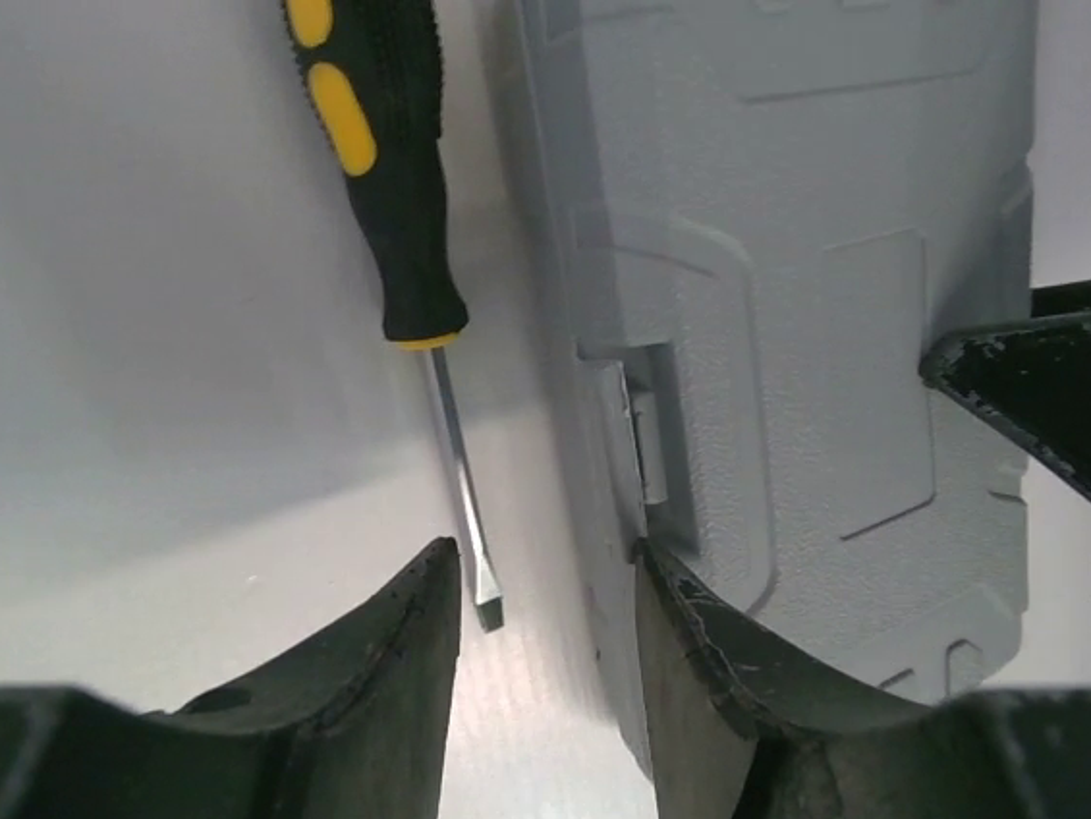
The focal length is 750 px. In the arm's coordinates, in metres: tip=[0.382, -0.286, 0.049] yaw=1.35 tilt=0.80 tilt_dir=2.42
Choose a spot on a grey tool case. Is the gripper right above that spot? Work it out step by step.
Grey tool case: at (771, 194)
Going straight down, the gripper lands at: (482, 518)
Gap right in the image ~ 0.044 m
Gap up in the image ~ 0.070 m
Image right, in the arm's axes = (cos(yaw), sin(yaw)) = (cos(1.35), sin(1.35)) = (0.219, 0.976)
Image up, in the arm's axes = (-sin(yaw), cos(yaw)) = (-0.976, 0.219)
Move = gap right * image right + gap up * image up = 0.044 * (0.219, 0.976) + 0.070 * (-0.976, 0.219) = (-0.059, 0.058) m
New position = tip + move = (0.382, -0.286) + (-0.059, 0.058) = (0.323, -0.228) m
Distance to move = sqrt((-0.059)**2 + 0.058**2) = 0.083 m
Lined up (within 0.02 m)? 0.083 >= 0.02, so no
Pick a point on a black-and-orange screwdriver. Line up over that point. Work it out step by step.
Black-and-orange screwdriver: at (367, 53)
Going straight down, the gripper lands at: (482, 518)
Gap right in the image ~ -0.029 m
Gap up in the image ~ 0.091 m
Image right, in the arm's axes = (cos(yaw), sin(yaw)) = (cos(1.35), sin(1.35)) = (0.219, 0.976)
Image up, in the arm's axes = (-sin(yaw), cos(yaw)) = (-0.976, 0.219)
Move = gap right * image right + gap up * image up = -0.029 * (0.219, 0.976) + 0.091 * (-0.976, 0.219) = (-0.095, -0.008) m
New position = tip + move = (0.382, -0.286) + (-0.095, -0.008) = (0.287, -0.294) m
Distance to move = sqrt((-0.095)**2 + (-0.008)**2) = 0.095 m
Lined up before moving (within 0.02 m)? 0.095 >= 0.02, so no
